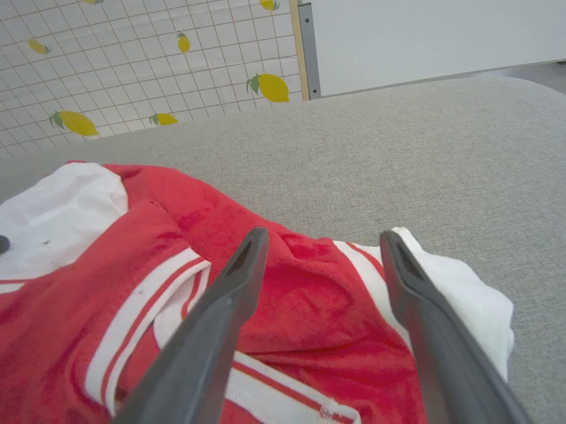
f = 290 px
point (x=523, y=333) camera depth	14.2 centimeters
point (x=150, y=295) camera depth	15.7 centimeters
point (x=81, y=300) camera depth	15.5 centimeters
